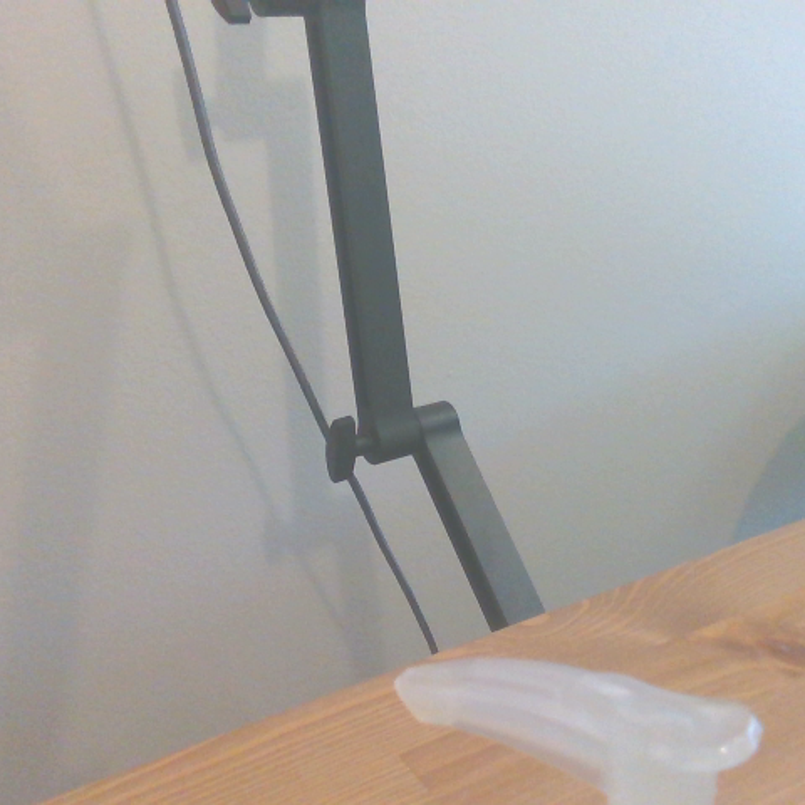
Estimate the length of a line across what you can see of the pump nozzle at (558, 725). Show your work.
Physical size: about 12.1 cm
Endpoints: (395, 686), (733, 767)
Size in the image = sqrt((733 - 395)^2 + (767 - 686)^2) = 348 px
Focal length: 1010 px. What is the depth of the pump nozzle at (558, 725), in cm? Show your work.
Distance from the camera = focal length * physical size / size in the image = 1010 * 12.1 / 348 = 35.1 cm
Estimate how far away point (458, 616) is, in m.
0.828
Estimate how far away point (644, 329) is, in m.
0.821
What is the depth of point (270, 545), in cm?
72.3
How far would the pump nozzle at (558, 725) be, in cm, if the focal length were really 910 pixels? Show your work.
Distance from the camera = focal length * physical size / size in the image = 910 * 12.1 / 348 = 31.6 cm
